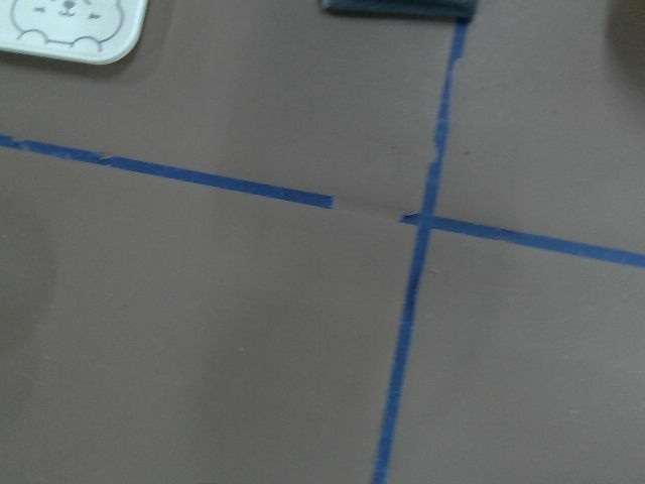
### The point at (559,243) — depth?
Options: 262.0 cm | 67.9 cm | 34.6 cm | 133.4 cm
34.6 cm

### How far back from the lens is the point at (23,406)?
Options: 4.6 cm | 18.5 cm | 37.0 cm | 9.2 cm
37.0 cm

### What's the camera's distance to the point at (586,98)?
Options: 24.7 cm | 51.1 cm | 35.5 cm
35.5 cm

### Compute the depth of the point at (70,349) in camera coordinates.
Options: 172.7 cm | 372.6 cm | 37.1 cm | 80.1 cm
37.1 cm

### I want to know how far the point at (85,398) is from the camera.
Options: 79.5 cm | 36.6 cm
36.6 cm

